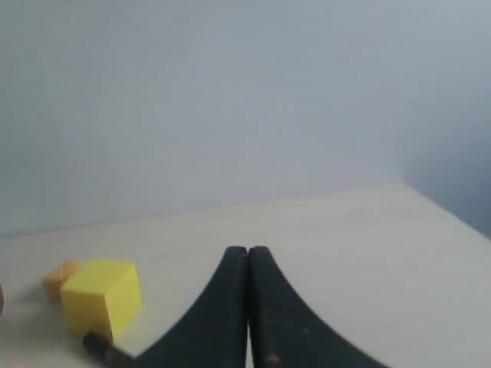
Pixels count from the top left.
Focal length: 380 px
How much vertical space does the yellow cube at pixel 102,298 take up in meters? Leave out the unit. 0.062
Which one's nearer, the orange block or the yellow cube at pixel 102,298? yellow cube
